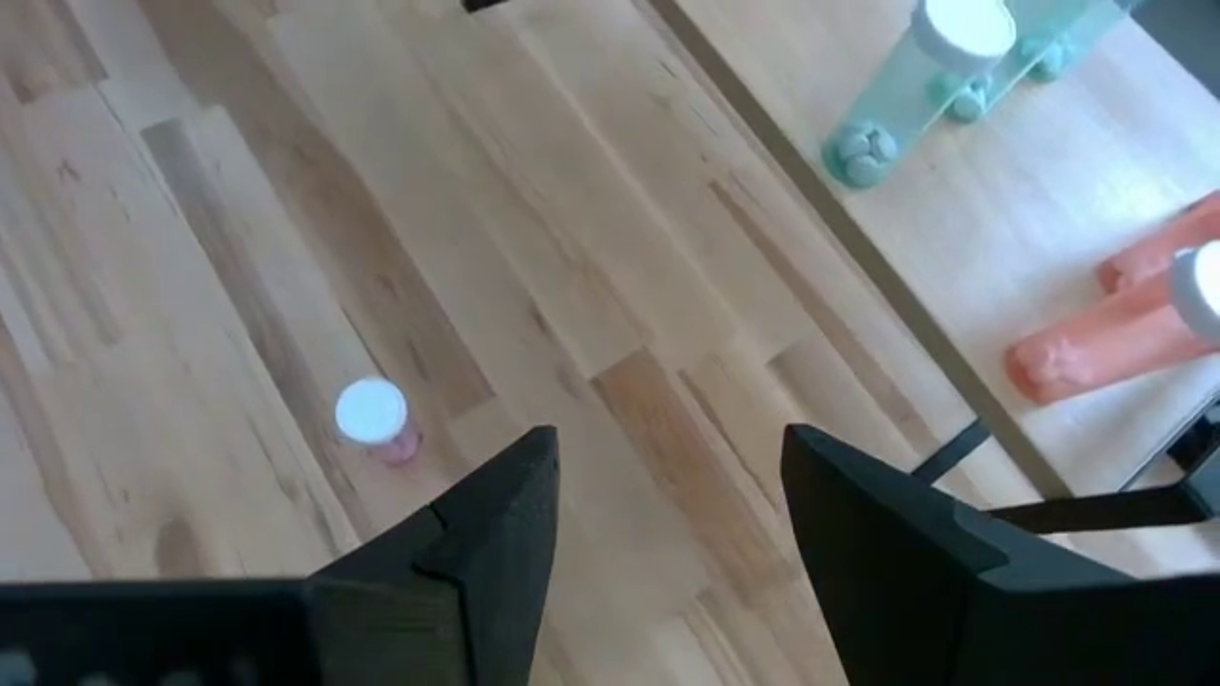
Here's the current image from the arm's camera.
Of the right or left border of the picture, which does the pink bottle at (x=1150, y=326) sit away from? left
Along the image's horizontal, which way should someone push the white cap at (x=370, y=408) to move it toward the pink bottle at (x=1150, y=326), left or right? right
